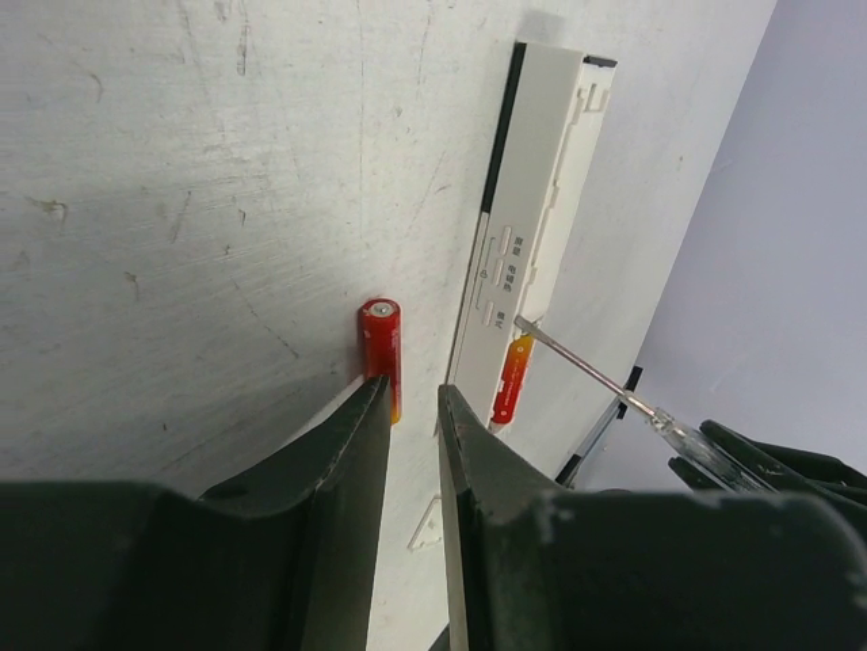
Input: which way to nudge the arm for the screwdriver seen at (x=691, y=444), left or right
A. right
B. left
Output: A. right
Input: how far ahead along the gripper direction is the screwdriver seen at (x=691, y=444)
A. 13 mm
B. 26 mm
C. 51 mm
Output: A. 13 mm
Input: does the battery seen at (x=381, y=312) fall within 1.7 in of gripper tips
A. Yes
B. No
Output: A. Yes
